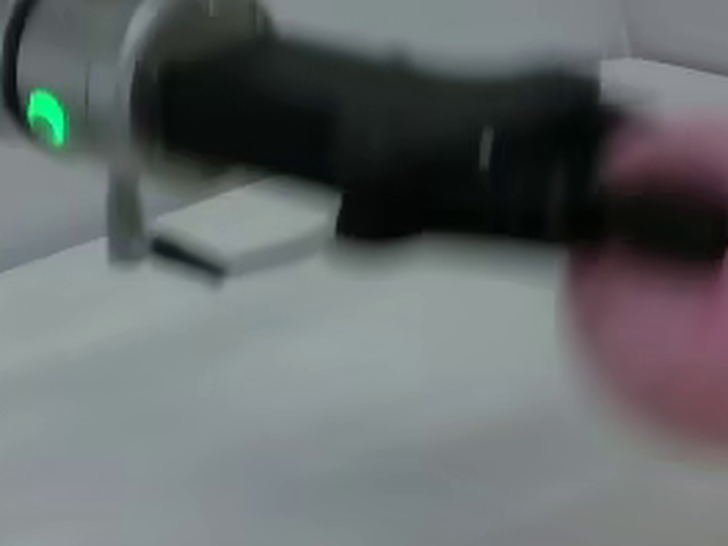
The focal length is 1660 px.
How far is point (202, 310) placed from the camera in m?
0.753

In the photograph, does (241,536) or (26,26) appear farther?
(241,536)

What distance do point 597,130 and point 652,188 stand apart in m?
0.019

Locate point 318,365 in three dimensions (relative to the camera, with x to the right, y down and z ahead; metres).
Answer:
(-0.018, 0.037, 0.659)

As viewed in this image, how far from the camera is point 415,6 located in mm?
913

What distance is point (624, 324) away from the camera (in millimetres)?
379

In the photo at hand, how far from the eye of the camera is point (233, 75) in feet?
1.335

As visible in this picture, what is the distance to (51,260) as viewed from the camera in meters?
0.879

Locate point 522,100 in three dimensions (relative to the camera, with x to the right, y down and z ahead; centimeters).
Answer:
(3.6, -3.9, 38.1)

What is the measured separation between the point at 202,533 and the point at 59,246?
371 mm

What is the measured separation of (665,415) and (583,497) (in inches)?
5.56

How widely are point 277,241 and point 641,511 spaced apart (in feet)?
1.128

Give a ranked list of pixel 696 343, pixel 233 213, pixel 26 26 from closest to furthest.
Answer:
pixel 696 343
pixel 26 26
pixel 233 213

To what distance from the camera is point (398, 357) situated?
0.650 metres

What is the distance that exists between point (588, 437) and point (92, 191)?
0.411 m

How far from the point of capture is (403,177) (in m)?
0.381

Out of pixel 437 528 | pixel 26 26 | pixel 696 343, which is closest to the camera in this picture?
pixel 696 343

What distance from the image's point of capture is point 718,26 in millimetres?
874

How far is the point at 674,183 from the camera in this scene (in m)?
0.374

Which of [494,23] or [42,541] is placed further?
[494,23]

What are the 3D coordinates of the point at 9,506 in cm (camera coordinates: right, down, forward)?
(-12.9, 8.5, 60.4)

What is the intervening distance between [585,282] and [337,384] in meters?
0.261
